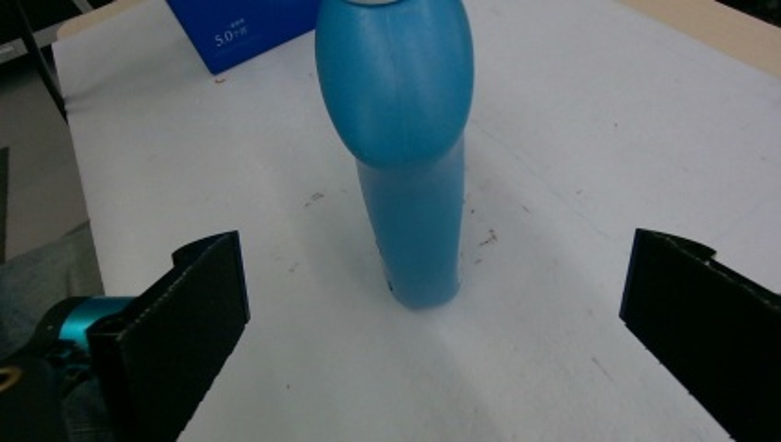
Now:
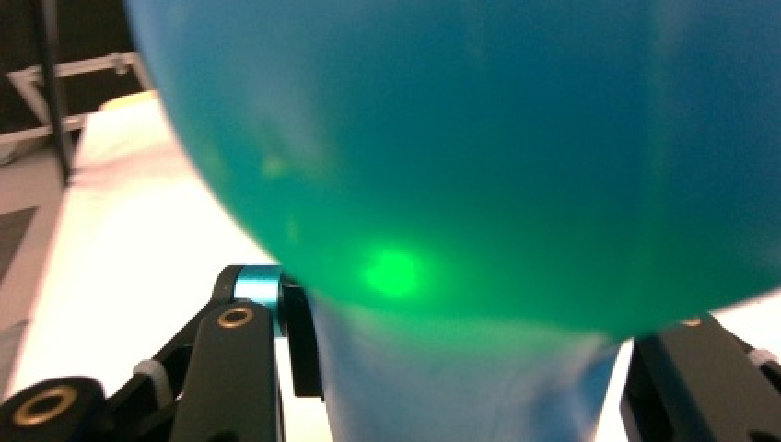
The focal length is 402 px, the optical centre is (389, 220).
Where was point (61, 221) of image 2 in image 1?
[76, 144]
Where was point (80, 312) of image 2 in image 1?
[123, 207]
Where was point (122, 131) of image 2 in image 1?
[92, 56]
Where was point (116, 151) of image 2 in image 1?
[95, 77]
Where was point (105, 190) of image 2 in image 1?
[101, 113]
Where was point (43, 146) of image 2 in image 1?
out of view
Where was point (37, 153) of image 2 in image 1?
out of view
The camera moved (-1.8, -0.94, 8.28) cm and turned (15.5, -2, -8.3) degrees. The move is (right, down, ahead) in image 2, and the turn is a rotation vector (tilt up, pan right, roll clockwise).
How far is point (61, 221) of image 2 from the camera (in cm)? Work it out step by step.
In image 1: (76, 144)
Lens distortion: small
Without the rotation = (76, 144) rotated by (-15.5, 2, 8.3) degrees = (112, 213)
Disparity in x = 112 - 61 = 51 px
Pixels from centre = 112 - 389 = -277 px
Depth = (focal length × move right - pixels from centre × move ahead) / disparity = (402 × (-1.8) - (-277) × 8.28) / 51 = (-723.6 - (-2293.56)) / 51 = 1569.96 / 51 = 30.8 cm
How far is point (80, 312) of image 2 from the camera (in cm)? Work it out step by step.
In image 1: (123, 207)
Lens distortion: small
Without the rotation = (123, 207) rotated by (-15.5, 2, 8.3) degrees = (136, 279)
Disparity in x = 136 - 80 = 56 px
Pixels from centre = 136 - 389 = -253 px
Depth = (focal length × move right - pixels from centre × move ahead) / disparity = (402 × (-1.8) - (-253) × 8.28) / 56 = (-723.6 - (-2094.84)) / 56 = 1371.24 / 56 = 24.5 cm
